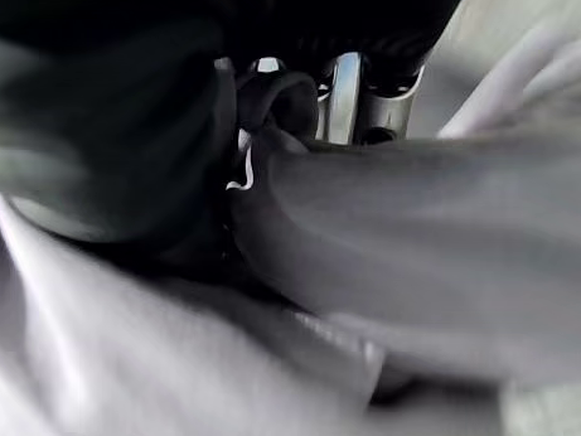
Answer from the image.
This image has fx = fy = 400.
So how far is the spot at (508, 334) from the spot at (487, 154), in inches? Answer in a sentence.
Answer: From the spot at (508, 334) to the spot at (487, 154) it is 1.7 in.
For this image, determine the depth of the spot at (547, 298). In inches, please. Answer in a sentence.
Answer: From the viewpoint of this photo, the spot at (547, 298) is 3.8 in away.
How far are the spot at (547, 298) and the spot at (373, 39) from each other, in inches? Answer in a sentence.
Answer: Taking depth into account, the spot at (547, 298) and the spot at (373, 39) are 2.8 in apart.
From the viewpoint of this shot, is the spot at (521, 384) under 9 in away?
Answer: yes
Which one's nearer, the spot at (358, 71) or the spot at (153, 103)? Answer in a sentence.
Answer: Checking the spot at (358, 71) against the spot at (153, 103), the one with less depth is the spot at (153, 103).
